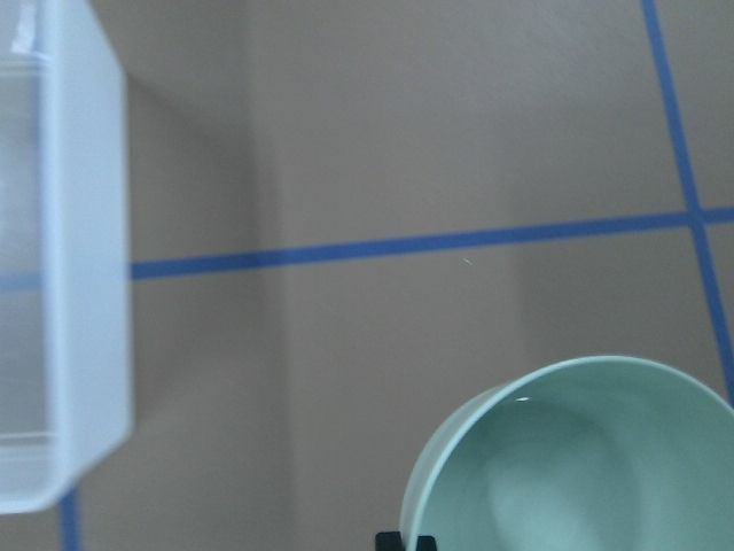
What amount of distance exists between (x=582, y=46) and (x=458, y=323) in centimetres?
21.7

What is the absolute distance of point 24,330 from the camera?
321 mm

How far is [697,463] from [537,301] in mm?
161

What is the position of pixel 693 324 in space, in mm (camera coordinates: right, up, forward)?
(214, -30, 350)

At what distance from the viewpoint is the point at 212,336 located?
32.8 cm

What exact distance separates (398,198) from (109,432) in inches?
8.71

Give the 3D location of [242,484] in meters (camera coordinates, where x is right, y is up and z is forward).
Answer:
(-0.074, -0.122, 0.316)

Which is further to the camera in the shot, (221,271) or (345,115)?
(345,115)

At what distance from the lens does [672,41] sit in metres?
0.382

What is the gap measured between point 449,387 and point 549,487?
0.402 feet

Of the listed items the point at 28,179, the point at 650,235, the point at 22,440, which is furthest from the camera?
the point at 650,235

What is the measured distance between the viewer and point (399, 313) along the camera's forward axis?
33.8 centimetres

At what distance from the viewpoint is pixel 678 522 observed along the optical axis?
7.81 inches

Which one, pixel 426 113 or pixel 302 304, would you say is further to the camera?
pixel 426 113

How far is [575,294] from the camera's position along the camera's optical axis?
34.7 cm

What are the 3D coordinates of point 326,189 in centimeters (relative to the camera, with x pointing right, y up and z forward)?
(-2.7, 5.8, 34.7)

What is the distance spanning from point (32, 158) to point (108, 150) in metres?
0.057

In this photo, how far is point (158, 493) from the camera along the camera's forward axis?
31.2 centimetres

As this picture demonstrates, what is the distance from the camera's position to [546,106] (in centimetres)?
36.7

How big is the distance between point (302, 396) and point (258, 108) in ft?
0.620

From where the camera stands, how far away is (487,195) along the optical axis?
13.93 inches

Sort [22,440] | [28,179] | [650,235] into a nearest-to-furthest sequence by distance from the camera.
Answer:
[22,440], [28,179], [650,235]
